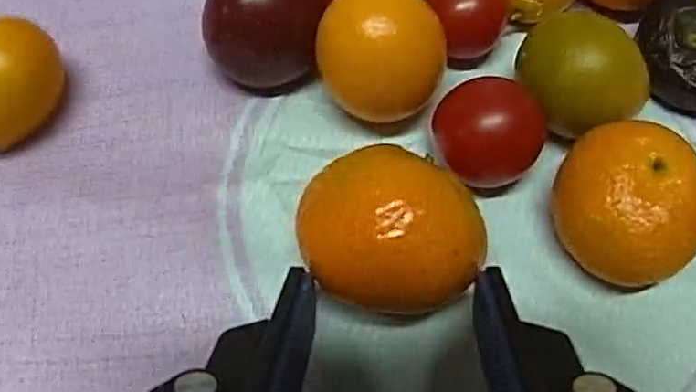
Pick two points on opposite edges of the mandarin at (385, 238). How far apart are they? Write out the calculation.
True size ≈ 3.7 cm
Edge pixels: (347, 304), (431, 161)
Apparent size = √((431 - 347)² + (304 - 161)²) = 166 px
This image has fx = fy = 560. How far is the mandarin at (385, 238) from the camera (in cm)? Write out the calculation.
Distance = focal length · true size / apparent size = 560 · 3.7 / 166 = 12.5 cm
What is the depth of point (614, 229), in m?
0.127
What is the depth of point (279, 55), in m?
0.157
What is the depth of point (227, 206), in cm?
14.9
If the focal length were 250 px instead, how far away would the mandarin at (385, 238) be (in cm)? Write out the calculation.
Distance = focal length · true size / apparent size = 250 · 3.7 / 166 = 5.6 cm
